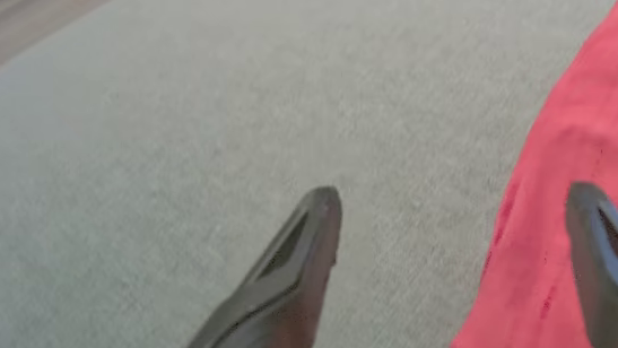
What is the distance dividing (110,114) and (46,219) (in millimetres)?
73

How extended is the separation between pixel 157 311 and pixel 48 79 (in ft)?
0.818

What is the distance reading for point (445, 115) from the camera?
0.221 meters

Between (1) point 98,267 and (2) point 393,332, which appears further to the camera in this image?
(1) point 98,267

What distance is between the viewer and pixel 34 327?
0.233 m

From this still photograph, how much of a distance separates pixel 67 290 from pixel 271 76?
0.431 ft

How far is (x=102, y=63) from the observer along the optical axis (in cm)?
39.0

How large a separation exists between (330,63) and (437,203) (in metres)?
0.120

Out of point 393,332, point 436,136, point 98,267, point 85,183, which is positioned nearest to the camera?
point 393,332

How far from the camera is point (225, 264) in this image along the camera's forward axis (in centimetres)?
21.1

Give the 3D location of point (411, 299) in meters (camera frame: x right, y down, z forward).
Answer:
(0.031, 0.038, 0.168)

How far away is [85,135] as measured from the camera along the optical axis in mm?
323

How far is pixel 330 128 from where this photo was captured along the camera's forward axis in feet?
0.802

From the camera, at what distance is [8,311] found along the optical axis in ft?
0.804

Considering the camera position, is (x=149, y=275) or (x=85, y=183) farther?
(x=85, y=183)

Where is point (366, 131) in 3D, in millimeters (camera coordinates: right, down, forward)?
(24, -18, 234)

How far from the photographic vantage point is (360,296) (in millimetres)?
176

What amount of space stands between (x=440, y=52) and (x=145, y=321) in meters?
0.166

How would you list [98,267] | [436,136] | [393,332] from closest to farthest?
[393,332] < [436,136] < [98,267]

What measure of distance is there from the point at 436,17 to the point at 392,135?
0.315 feet

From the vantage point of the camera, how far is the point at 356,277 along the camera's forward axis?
18.2cm

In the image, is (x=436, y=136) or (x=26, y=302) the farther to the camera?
(x=26, y=302)

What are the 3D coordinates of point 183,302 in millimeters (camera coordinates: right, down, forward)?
(-41, 44, 207)
